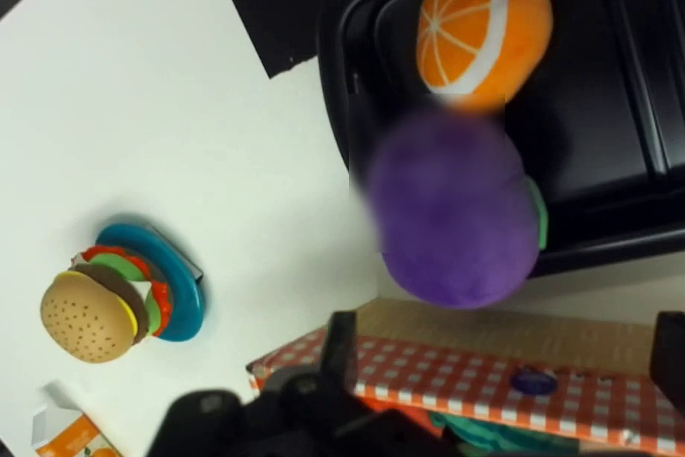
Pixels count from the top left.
The orange toy at <485, 25>, as compared with the toy burger at <122, 298>, is found further to the right in the image.
The toy burger at <122, 298> is the target; the vertical direction the orange toy at <485, 25> needs to travel in the image is down.
the depth move for the toy burger at <122, 298> to reach the orange toy at <485, 25>, relative to the camera, is closer
